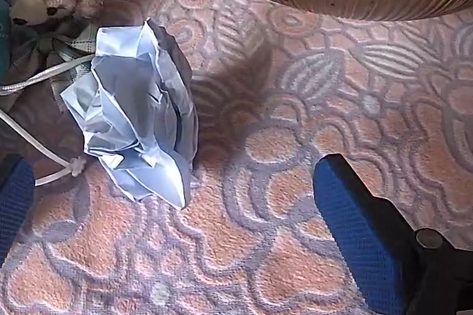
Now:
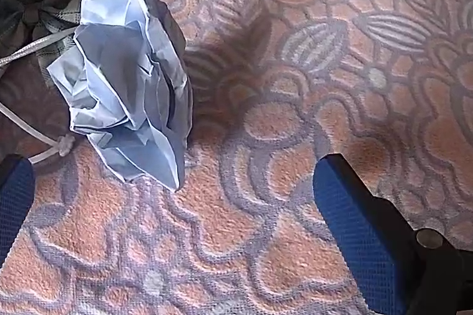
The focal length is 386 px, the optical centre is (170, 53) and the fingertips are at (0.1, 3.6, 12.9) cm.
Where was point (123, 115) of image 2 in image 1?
[134, 139]
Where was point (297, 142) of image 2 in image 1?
[295, 165]
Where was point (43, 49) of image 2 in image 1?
[57, 76]
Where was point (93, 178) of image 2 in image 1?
[104, 197]
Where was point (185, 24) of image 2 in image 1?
[191, 54]
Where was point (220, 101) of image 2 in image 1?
[223, 126]
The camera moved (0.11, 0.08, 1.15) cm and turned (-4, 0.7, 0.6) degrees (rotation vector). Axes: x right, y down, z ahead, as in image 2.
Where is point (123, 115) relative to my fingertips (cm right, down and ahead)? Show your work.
Match in image 1: (134, 139)
Lens distortion: small
Without the rotation = (134, 139) rotated by (4, -0.7, -0.6) degrees = (130, 112)
Disparity in x = 130 - 123 = 7 px, too small to triangulate
Depth by eye ~ 11.8 cm
Right of the camera = (x - centre x) * depth / focal length = (123 - 170) * 11.8 / 386 = -1.4 cm
Down from the camera = (y - centre y) * depth / focal length = (115 - 53) * 11.8 / 386 = 1.9 cm
From the fingertips = (right, down, depth) - fingertips = (-1.4, 1.9, 11.8) - (0.1, 3.6, 12.9) = (-1.5, -1.7, -1.1) cm
Between the fingers? no
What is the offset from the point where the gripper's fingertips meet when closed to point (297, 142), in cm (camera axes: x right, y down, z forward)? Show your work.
Match in image 1: (295, 165)
Lens distortion: too large to triangulate
Depth by eye ~ 13.4 cm
Right of the camera ~ 4.7 cm
Down from the camera ~ 3.3 cm
From the fingertips = (right, down, depth) - fingertips = (4.7, 3.3, 13.4) - (0.1, 3.6, 12.9) = (4.6, -0.3, 0.5) cm
Between the fingers? maybe
